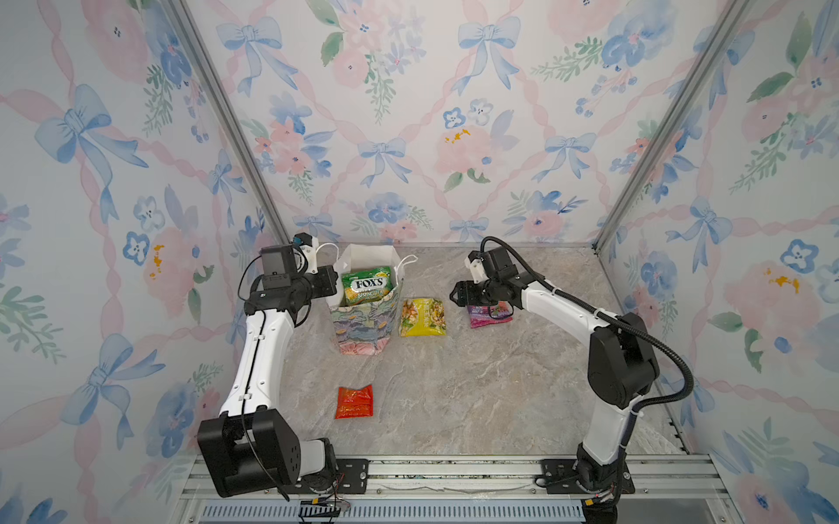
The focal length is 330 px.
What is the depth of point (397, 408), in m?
0.86
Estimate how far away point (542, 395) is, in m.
0.88
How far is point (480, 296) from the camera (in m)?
0.82
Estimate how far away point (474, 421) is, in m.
0.84
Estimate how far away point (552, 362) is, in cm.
94.1
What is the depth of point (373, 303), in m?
0.77
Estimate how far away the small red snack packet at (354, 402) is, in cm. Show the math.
Edges: (336, 402), (373, 401)
True span ≈ 9.5 cm
Span in the image = √((373 − 336)² + (402 − 401)²) = 37 px
Distance = focal length × true span / span in the image = 330 × 9.5 / 37 = 84.7 cm
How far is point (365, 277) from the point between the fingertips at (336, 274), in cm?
8.2
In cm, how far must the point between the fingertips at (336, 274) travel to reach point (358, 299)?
8.6
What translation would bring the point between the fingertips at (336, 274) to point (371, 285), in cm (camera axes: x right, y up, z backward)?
8.1, -3.0, -4.8
